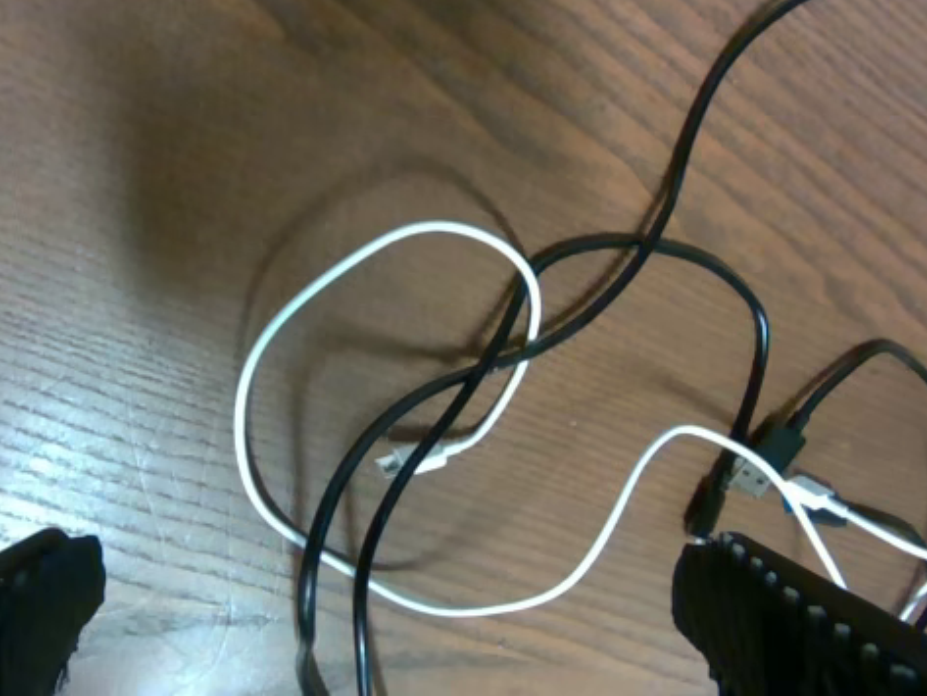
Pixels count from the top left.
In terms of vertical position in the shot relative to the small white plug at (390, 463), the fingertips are further down.
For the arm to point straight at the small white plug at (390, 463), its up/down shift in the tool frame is 7 centimeters down.
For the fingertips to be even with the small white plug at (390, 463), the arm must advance 11 centimeters.
